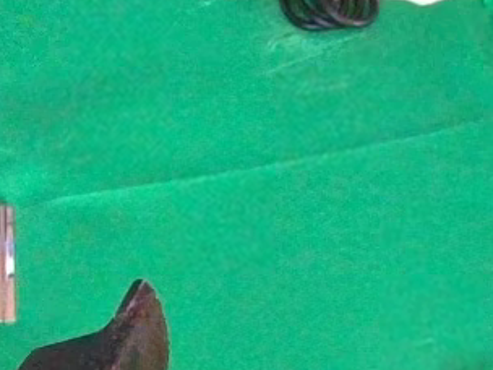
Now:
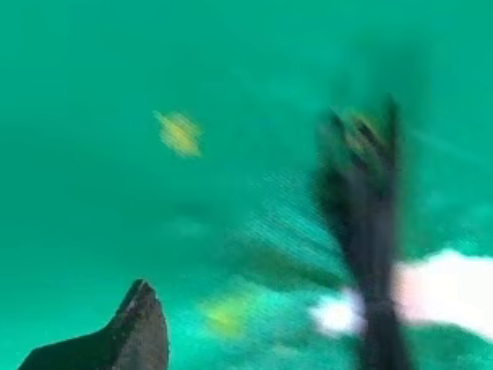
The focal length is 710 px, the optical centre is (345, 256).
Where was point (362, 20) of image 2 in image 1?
[445, 349]
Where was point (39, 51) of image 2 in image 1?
out of view
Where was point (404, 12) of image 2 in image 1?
[474, 338]
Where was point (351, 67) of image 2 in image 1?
out of view
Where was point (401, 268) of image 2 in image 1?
out of view
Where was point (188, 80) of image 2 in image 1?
out of view
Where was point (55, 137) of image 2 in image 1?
out of view
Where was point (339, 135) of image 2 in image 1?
out of view
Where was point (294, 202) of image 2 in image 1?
out of view
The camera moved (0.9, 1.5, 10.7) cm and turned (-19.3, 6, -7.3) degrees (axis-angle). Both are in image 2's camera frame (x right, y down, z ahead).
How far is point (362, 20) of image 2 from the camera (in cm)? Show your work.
Same point in image 1: (445, 349)
Lens distortion: small
Without the rotation = (445, 349) rotated by (19.3, -6, 7.3) degrees = (373, 115)
Shift in y = 115 - 20 = 95 px
Pixels from centre = 115 - 256 = -141 px
Depth = (focal length × move down - pixels from centre × move ahead) / shift = (710 × 1.5 - (-141) × 10.7) / 95 = (1065 - (-1508.7)) / 95 = 2573.7 / 95 = 27.1 cm
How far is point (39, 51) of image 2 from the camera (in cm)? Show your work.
Same point in image 1: out of view, so can't triangulate
Depth by eye ≈ 24.7 cm
